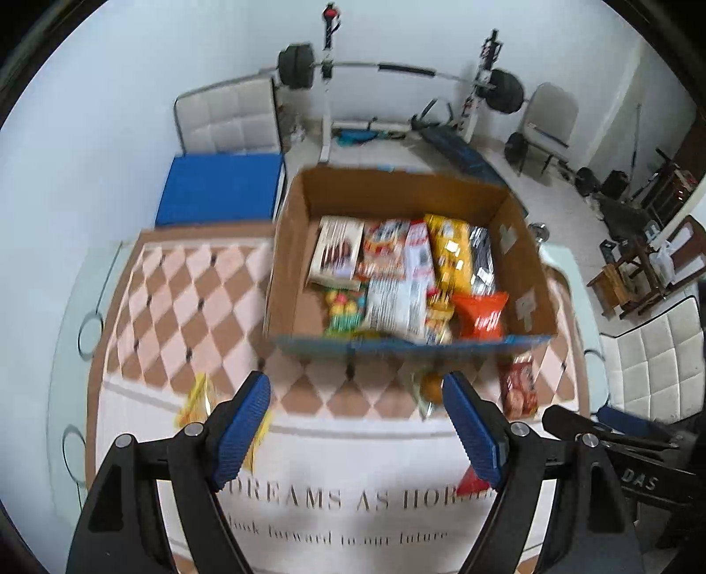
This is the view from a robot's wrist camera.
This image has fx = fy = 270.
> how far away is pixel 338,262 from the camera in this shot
36.7 cm.
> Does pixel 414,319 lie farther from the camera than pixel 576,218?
No.
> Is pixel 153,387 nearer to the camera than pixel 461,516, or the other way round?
Pixel 461,516.
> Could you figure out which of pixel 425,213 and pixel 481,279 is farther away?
Pixel 425,213.
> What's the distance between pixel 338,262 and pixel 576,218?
228.8 cm.
